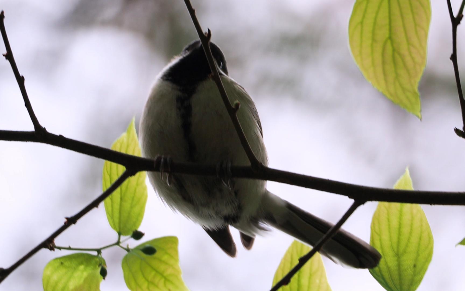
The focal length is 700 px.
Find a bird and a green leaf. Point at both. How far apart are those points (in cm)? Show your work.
Bird: pixel (217, 142), depth ≈ 28.9 cm
Green leaf: pixel (126, 193), depth ≈ 23.7 cm
Difference in the image plane ≈ 3.4 cm
Depth difference = 28.9 − 23.7 = 5.2 cm
Straight-line distance = √(difference in the image plane² + depth difference²) = √(3.4² + 5.2²) = 6.2 cm
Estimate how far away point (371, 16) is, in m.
0.200
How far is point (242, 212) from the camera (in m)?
0.315
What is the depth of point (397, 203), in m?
0.218
